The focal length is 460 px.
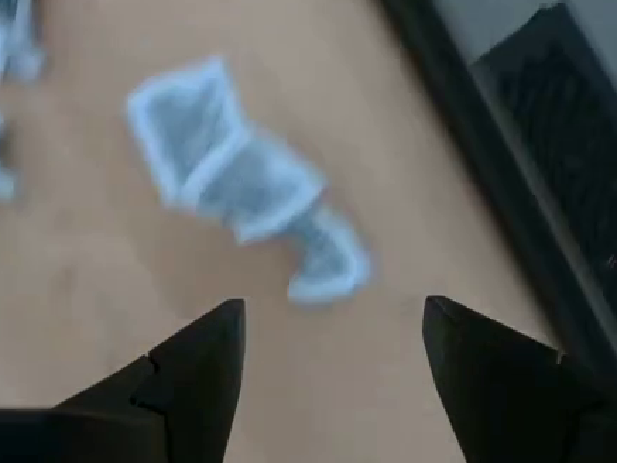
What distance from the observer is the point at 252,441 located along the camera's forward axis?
0.227 meters

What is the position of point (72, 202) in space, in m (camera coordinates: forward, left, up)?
(0.214, 0.113, 0.014)

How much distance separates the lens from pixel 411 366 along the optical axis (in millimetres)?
229

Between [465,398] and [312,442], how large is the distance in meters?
0.164

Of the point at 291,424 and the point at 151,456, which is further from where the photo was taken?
the point at 291,424

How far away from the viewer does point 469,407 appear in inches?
3.35

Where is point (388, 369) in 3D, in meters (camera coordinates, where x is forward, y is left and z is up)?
(0.229, -0.040, -0.068)

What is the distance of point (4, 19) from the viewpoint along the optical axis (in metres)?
0.203

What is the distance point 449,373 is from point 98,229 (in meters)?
0.181

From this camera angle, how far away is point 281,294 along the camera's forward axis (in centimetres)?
22.3

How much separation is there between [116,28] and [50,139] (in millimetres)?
60

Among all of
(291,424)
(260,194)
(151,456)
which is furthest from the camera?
(291,424)

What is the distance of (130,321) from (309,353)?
8.9cm

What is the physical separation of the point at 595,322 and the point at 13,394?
0.283 meters

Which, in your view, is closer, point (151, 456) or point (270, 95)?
point (151, 456)

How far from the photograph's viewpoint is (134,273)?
0.218 meters

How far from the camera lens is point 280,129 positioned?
0.715 ft

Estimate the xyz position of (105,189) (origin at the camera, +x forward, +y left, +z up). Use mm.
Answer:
(215, 97, 20)

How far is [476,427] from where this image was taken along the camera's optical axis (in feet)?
0.271

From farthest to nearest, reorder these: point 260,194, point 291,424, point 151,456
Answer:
1. point 291,424
2. point 260,194
3. point 151,456

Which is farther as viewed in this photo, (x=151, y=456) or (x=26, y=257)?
(x=26, y=257)

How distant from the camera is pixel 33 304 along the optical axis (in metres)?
0.216

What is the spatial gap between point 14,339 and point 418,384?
200 mm
